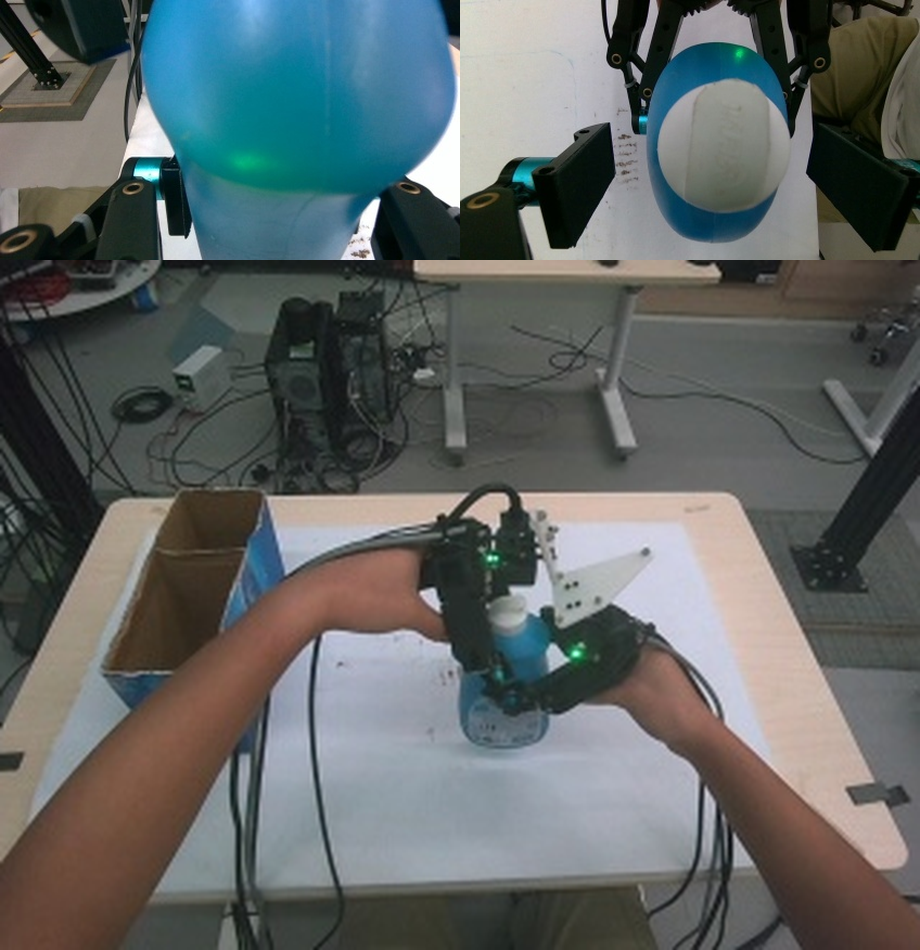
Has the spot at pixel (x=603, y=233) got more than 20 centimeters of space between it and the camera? yes
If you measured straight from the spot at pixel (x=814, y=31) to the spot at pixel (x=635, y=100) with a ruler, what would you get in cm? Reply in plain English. Best guess: 10.6 centimeters.
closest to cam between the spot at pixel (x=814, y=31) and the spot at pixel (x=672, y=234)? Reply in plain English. The spot at pixel (x=814, y=31), it seems.
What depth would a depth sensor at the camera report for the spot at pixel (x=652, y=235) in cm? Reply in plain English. Somewhere near 30.0 centimeters.
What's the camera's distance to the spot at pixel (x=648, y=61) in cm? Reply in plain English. Roughly 13.1 centimeters from the viewpoint.
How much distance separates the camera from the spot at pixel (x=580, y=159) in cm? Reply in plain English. Looks like 7.8 centimeters.
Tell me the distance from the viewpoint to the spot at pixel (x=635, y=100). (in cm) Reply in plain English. I'd say 14.8 centimeters.
